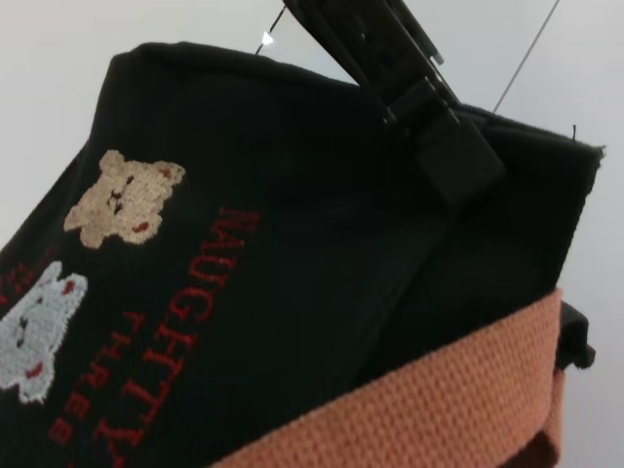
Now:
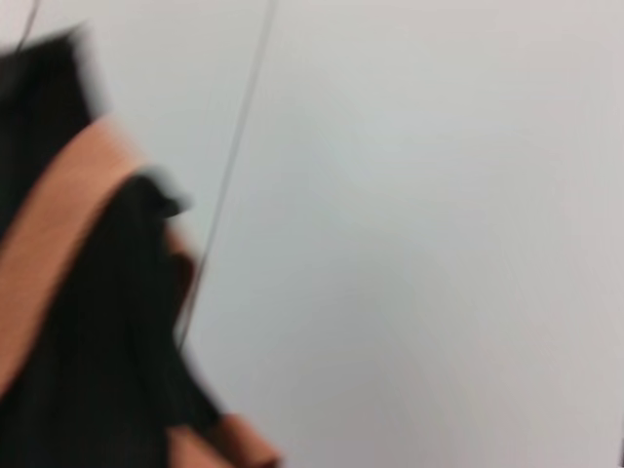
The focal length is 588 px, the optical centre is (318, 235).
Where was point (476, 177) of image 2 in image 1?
out of view
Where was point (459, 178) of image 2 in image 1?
out of view
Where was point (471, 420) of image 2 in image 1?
out of view
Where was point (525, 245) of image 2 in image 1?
out of view
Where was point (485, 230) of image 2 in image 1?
out of view
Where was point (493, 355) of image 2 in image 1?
out of view
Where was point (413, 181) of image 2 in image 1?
out of view
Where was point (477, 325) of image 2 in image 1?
out of view
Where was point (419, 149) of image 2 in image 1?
out of view
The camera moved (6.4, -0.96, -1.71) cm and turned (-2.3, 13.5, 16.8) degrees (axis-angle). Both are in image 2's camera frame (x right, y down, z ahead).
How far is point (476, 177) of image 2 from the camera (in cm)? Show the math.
In image 1: out of view, so can't triangulate
Depth ≈ 50.6 cm
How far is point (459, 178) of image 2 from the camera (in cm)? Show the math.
In image 1: out of view, so can't triangulate
Depth ≈ 51.1 cm
